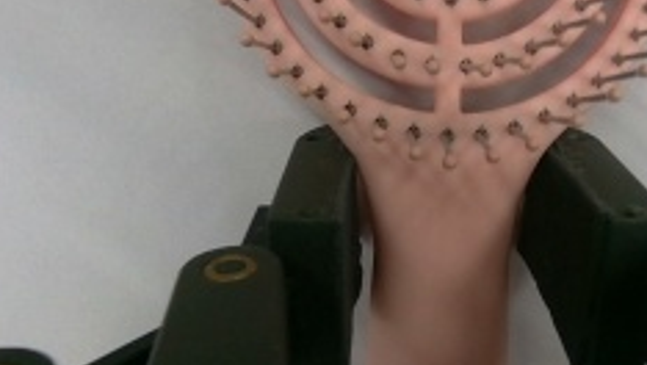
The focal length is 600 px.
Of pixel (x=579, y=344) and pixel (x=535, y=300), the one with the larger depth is pixel (x=535, y=300).
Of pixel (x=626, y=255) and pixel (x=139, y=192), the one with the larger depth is pixel (x=139, y=192).
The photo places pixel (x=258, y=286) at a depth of 6.9 cm.
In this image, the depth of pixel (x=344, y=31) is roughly 8.5 cm.
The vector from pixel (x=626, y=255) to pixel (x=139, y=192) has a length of 8.4 cm.
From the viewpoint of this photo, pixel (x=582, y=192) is 7.5 cm away.
